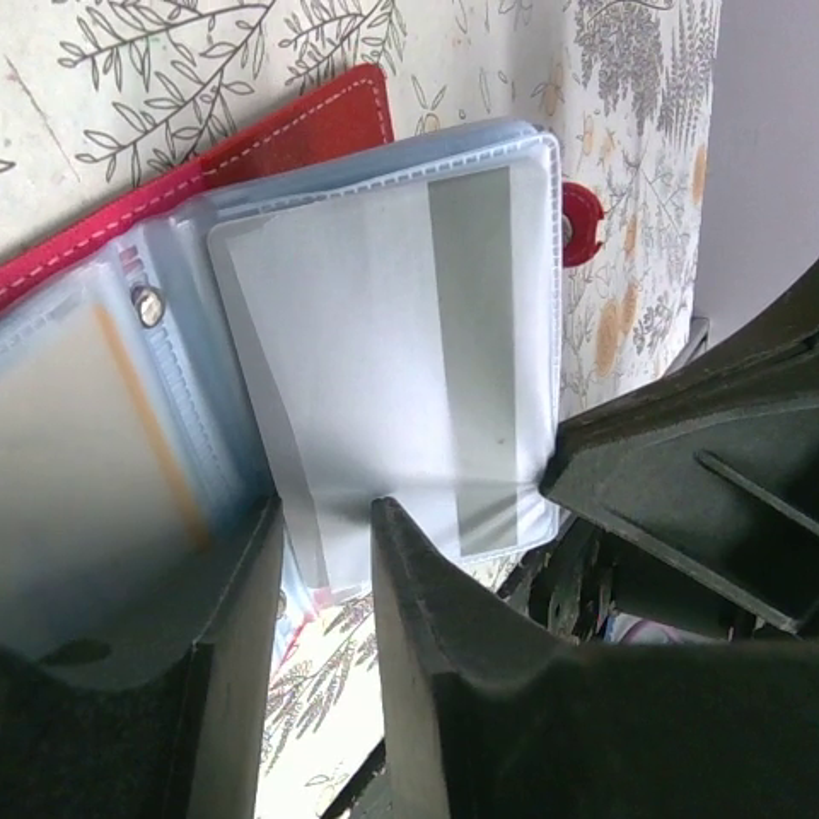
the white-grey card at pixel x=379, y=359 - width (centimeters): 5.7
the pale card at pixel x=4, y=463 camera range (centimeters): 9.9
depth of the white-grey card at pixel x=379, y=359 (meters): 0.129
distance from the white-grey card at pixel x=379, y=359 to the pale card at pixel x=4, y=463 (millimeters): 63
